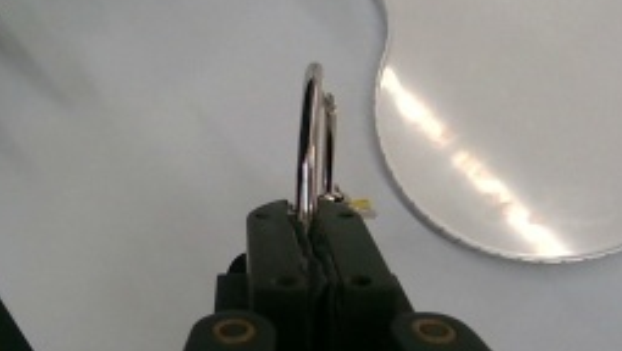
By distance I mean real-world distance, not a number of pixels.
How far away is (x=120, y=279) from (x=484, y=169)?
22.1 cm

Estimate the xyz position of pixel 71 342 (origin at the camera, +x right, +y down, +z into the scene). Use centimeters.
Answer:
(-15.1, 10.6, 31.5)

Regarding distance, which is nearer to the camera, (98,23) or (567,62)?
(567,62)

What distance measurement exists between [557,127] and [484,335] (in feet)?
0.372

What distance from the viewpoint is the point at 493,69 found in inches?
11.66

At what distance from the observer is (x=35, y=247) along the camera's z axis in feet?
1.080

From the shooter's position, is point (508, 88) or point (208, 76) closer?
point (508, 88)

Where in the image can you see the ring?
[313, 142]

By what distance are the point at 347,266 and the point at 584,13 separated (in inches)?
10.72

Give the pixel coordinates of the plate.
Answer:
[567,106]

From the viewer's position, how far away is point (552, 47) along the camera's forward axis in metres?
0.295

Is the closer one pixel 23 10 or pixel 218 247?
pixel 218 247

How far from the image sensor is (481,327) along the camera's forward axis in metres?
0.286

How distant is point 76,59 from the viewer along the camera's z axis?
34.6cm

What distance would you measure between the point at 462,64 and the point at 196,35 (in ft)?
0.525

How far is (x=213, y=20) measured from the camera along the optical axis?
336 mm

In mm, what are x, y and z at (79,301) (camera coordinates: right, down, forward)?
(-147, 80, 319)

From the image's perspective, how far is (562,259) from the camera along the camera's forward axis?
0.905 ft

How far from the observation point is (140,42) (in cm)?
34.1
